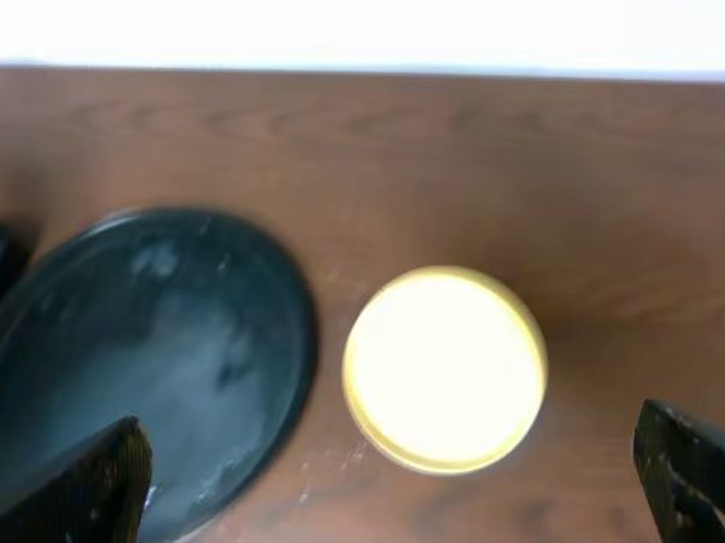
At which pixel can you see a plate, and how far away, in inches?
<446, 367>, 19 in

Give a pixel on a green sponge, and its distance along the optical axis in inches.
not in view

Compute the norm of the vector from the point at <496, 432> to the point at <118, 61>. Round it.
29 in

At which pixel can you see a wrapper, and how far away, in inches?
not in this picture

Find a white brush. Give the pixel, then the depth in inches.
white brush not found

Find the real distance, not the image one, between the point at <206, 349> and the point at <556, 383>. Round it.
14 in

